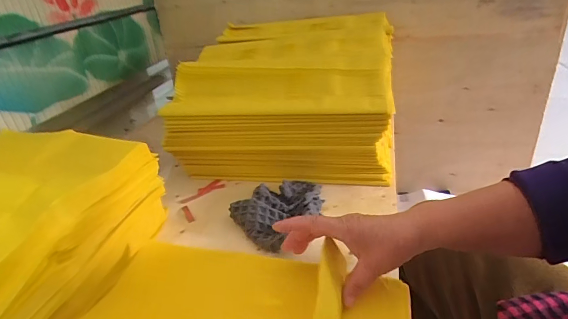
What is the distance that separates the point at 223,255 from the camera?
452mm

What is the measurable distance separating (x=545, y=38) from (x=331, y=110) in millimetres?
641

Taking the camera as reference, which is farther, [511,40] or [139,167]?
[511,40]

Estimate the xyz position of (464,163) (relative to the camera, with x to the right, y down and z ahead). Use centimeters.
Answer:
(49.7, 1.1, 96.5)

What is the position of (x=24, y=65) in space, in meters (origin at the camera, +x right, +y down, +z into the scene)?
(-0.466, -0.169, 0.640)

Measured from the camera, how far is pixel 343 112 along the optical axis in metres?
0.515

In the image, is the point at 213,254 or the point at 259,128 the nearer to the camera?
the point at 213,254

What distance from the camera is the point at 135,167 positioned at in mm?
487

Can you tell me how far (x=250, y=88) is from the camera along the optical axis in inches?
24.32

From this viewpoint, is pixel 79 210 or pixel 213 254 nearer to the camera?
pixel 79 210

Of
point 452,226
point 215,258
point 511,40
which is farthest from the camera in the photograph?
point 511,40

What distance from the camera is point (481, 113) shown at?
0.906m

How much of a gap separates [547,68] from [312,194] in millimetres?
686

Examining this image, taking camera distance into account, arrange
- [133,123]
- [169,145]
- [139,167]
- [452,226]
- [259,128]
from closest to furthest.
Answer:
[452,226] → [139,167] → [259,128] → [169,145] → [133,123]

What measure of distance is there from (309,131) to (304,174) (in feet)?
0.328

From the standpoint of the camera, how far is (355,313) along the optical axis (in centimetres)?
37.7

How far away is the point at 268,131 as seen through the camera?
566 millimetres

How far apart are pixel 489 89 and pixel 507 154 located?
18.2 cm

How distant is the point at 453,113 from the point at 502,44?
0.629ft

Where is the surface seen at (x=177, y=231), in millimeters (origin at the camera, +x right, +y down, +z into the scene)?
(-163, 111, 549)

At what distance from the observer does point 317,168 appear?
602mm

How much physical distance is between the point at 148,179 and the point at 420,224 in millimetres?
369

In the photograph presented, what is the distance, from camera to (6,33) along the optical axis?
24.11 inches
